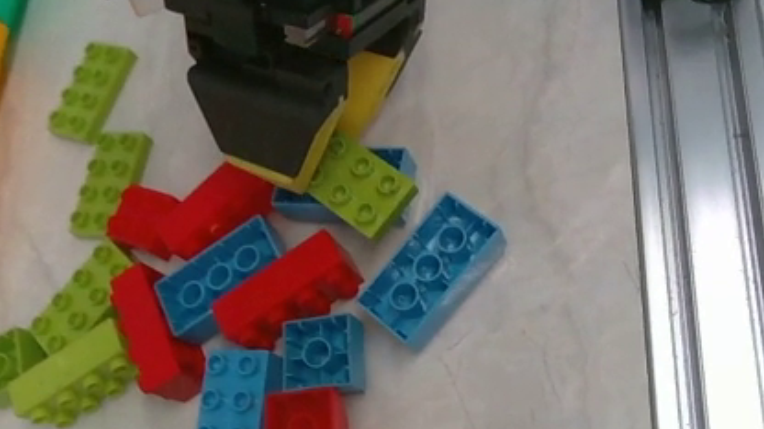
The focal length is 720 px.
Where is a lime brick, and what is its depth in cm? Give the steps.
Pixel: (362, 184)
Opposite edges: (338, 216), (380, 158)
Size in the image = sqrt((380 - 338)^2 + (216 - 158)^2) = 72 px
Physical size: about 3.2 cm
Depth = focal length * physical size / size in the image = 720 * 3.2 / 72 = 32.0 cm
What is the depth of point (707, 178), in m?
0.308
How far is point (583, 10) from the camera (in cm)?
35.4
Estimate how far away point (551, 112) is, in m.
0.341
